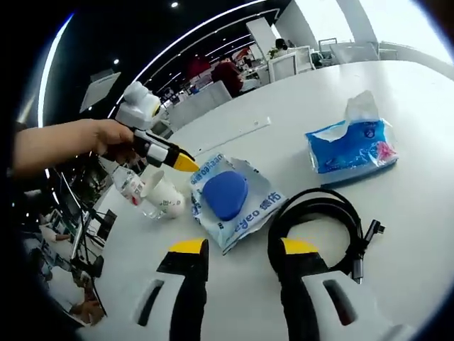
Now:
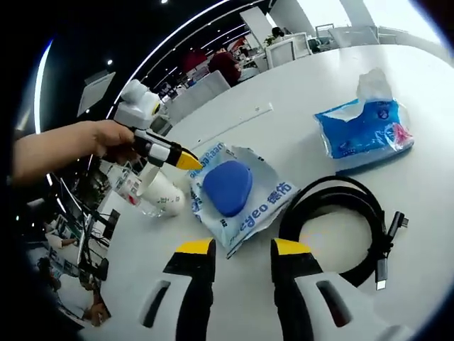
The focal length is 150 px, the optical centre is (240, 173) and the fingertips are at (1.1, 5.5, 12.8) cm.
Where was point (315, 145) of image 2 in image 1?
[304, 161]
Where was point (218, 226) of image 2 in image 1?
[216, 229]
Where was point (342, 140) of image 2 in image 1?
[328, 157]
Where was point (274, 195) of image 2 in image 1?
[266, 202]
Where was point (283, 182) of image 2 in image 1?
[274, 192]
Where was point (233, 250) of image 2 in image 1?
[228, 248]
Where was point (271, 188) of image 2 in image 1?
[263, 197]
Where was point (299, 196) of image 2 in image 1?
[286, 204]
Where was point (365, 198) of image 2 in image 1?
[345, 207]
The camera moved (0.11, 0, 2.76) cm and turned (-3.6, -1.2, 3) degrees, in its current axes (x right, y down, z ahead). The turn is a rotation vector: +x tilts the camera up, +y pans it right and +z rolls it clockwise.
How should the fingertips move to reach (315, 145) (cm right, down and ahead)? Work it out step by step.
Same point in image 1: (304, 161)
Lens distortion: small
Without the rotation = (304, 161) rotated by (3.6, 1.2, -3) degrees = (307, 148)
Disparity in x = 307 - 315 = -8 px, too small to triangulate
Estimated depth: about 20.0 cm
Right of the camera: about 11.1 cm
Down from the camera: about -4.1 cm
Offset = (right, down, depth) - fingertips = (11.1, -4.1, 20.0) - (1.1, 5.5, 12.8) = (10.0, -9.6, 7.2) cm
Between the fingers? no
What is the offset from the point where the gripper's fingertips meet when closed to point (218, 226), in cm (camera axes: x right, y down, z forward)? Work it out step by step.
Same point in image 1: (216, 229)
Lens distortion: small
Without the rotation = (216, 229) rotated by (3.6, 1.2, -3) degrees = (222, 219)
Disparity in y = 219 - 226 = -7 px, too small to triangulate
Estimated depth: about 18.3 cm
Right of the camera: about -2.8 cm
Down from the camera: about 6.9 cm
Offset = (right, down, depth) - fingertips = (-2.8, 6.9, 18.3) - (1.1, 5.5, 12.8) = (-3.9, 1.4, 5.5) cm
Between the fingers? no
